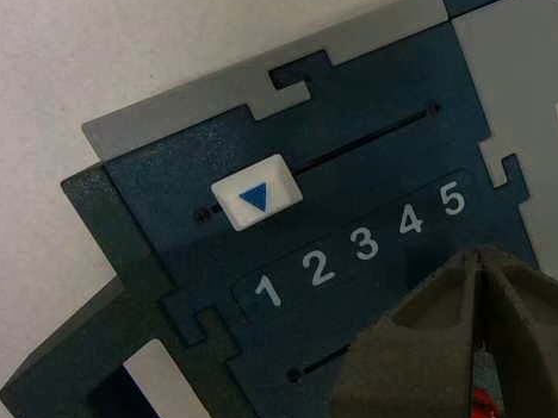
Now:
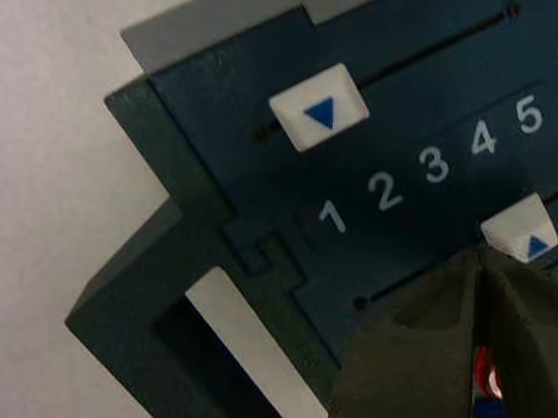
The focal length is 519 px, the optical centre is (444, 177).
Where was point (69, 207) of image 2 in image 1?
[23, 284]
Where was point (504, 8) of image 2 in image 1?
[427, 107]
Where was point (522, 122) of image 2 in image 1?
[446, 205]
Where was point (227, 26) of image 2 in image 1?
[177, 121]
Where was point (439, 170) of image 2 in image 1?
[369, 249]
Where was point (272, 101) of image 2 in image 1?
[214, 186]
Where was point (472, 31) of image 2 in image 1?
[398, 126]
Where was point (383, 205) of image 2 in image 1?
[316, 280]
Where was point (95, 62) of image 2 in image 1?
[65, 146]
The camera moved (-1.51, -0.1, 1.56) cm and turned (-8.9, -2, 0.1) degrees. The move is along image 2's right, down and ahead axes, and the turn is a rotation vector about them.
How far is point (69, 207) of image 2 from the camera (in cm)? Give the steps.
Same point in image 1: (23, 284)
Lens distortion: too large to triangulate
Depth ~ 19.1 cm
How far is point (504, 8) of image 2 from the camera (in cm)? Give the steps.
Same point in image 1: (427, 107)
Lens distortion: small
Corrected for the turn = (427, 107) rotated by (8.9, 2, -0.1) degrees = (445, 23)
Disparity in x = 445 - 504 = -59 px
Pixels from centre = 445 - 444 = 1 px
Depth = (focal length * move right - pixels from centre * move ahead) / disparity = (519 * (-1.51) - 1 * 1.56) / (-59) = (-783.69 - 1.56) / (-59) = -785.25 / (-59) = 13.3 cm
